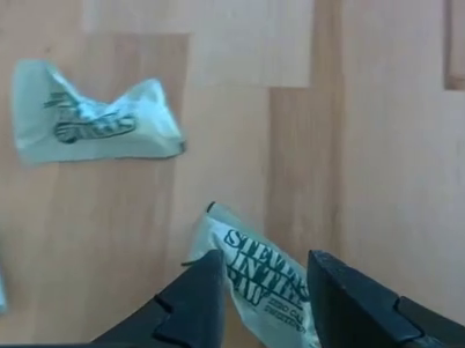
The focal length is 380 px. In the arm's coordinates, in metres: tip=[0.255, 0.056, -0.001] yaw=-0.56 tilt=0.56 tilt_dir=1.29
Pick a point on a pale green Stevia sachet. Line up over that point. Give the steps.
Pale green Stevia sachet: at (72, 127)
Going straight down, the gripper lands at: (274, 270)
Error right in the image ≈ -0.067 m
Error up in the image ≈ 0.047 m
Image right, in the arm's axes = (cos(yaw), sin(yaw)) = (cos(-0.56), sin(-0.56)) = (0.847, -0.531)
Image up, in the arm's axes = (-sin(yaw), cos(yaw)) = (0.531, 0.847)
Move = error right × image right + error up × image up = -0.067 × (0.847, -0.531) + 0.047 × (0.531, 0.847) = (-0.032, 0.075) m
Goal = tip + move = (0.255, 0.056) + (-0.032, 0.075) = (0.223, 0.131) m
Length of the move = √((-0.032)² + 0.075²) = 0.082 m
Lined up already (within 0.02 m)? 0.082 ≥ 0.02, so no
